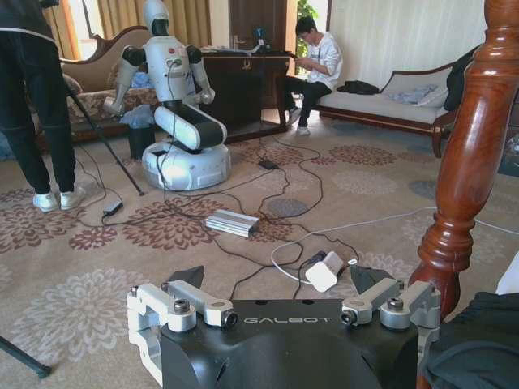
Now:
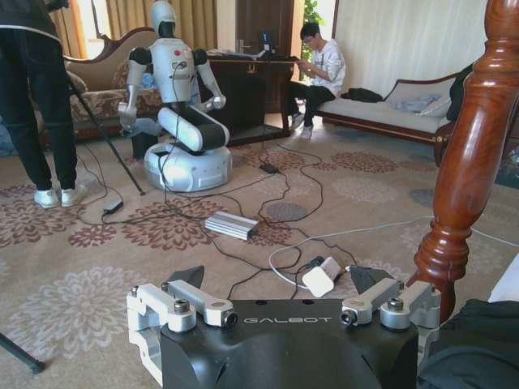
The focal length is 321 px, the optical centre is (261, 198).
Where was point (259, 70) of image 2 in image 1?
[255, 65]
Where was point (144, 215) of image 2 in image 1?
[144, 215]
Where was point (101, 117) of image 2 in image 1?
[97, 118]
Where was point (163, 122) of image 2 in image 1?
[160, 121]
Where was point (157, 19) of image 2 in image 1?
[150, 17]
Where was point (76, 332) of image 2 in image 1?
[81, 335]
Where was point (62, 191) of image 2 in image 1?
[61, 194]
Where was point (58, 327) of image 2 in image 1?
[63, 330]
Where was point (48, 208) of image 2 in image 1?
[47, 212]
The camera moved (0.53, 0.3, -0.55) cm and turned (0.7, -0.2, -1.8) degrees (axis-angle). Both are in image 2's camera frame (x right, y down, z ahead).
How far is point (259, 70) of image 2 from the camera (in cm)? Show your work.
In image 1: (255, 65)
Lens distortion: small
With the camera's turn undone = (255, 65) rotated by (-0.7, 0.2, 1.8) degrees = (260, 69)
Disparity in x = 260 - 259 = 1 px, too small to triangulate
Depth by eye ≈ 302.3 cm
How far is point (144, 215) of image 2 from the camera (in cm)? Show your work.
In image 1: (144, 215)
Lens distortion: small
With the camera's turn undone = (144, 215) rotated by (-0.7, 0.2, 1.8) degrees = (145, 215)
Disparity in x = 145 - 144 = 1 px, too small to triangulate
Depth by eye ≈ 177.6 cm
